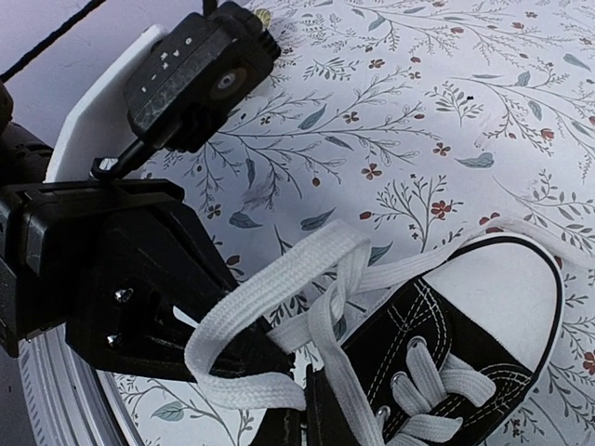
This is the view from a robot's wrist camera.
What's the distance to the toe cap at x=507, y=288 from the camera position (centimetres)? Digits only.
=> 11.4
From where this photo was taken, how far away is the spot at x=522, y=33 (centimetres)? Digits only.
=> 23.3
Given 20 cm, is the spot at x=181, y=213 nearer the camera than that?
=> yes
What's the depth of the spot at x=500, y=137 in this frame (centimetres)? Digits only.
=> 19.3
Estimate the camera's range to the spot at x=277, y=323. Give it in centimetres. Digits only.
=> 19.3
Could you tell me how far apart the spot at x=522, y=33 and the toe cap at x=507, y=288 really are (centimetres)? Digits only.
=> 29.3
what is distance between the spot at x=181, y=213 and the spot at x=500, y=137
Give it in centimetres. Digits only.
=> 21.5
